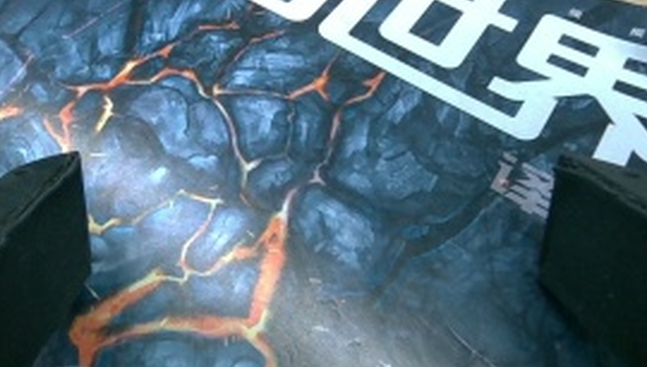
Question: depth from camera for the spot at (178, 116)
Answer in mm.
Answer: 113 millimetres, roughly.

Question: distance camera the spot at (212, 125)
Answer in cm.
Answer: I'd say 11.3 centimetres.

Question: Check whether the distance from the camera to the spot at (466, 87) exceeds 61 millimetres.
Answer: Yes

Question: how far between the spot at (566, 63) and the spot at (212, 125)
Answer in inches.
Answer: The distance is about 3.3 inches.

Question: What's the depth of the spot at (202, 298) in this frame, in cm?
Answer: The spot at (202, 298) sits about 9.5 centimetres away.

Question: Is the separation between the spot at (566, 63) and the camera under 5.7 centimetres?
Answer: No

